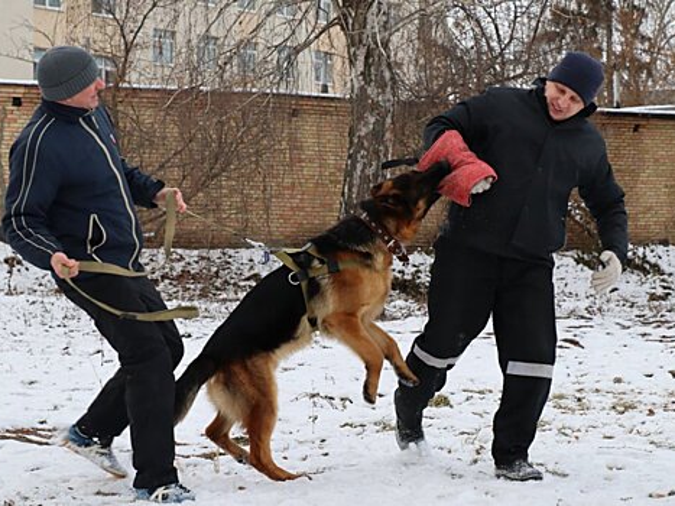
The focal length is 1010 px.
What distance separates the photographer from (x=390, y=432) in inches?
235

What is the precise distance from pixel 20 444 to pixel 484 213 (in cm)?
287

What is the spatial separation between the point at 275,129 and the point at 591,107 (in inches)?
546

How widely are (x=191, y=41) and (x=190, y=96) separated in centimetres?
84

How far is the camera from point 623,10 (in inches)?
1177

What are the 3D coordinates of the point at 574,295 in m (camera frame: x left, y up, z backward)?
(-4.19, -0.75, -17.81)

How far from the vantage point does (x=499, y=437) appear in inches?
188

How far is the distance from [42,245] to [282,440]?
2277 millimetres

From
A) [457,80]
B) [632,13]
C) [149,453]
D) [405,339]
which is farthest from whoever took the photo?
[632,13]

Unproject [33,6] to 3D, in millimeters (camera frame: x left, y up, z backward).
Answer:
(11022, 8948, -36539)

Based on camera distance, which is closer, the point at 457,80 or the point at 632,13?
the point at 457,80

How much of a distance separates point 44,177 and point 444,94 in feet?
38.9

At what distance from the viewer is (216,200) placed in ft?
62.4

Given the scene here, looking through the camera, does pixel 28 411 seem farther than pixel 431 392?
Yes

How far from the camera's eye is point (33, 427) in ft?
21.1

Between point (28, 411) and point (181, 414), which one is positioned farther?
point (28, 411)

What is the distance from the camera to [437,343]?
488 centimetres

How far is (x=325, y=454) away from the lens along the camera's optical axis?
17.9ft

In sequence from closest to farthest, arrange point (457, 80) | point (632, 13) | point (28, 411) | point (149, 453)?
point (149, 453) < point (28, 411) < point (457, 80) < point (632, 13)

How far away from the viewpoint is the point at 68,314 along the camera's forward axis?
1244 centimetres

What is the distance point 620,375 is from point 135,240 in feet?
17.0

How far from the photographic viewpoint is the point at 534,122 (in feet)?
15.6

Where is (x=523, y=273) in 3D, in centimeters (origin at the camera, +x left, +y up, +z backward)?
(-88, -10, -475)
